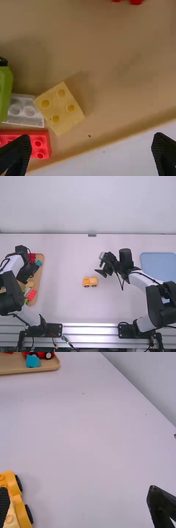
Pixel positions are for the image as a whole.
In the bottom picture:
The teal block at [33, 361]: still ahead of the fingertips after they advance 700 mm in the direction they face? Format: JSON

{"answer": false}

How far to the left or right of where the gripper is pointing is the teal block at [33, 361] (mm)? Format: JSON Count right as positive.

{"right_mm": -124}

